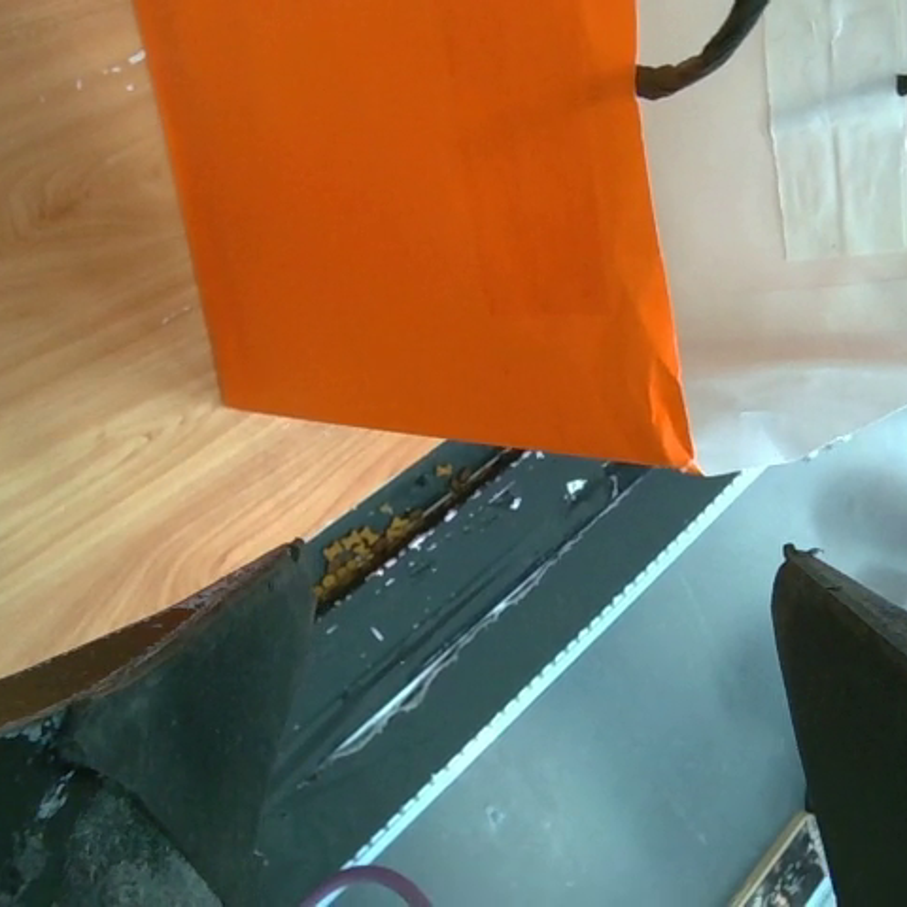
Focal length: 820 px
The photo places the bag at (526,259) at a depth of 17.1 cm.
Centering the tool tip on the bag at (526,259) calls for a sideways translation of 0.4 cm to the left.
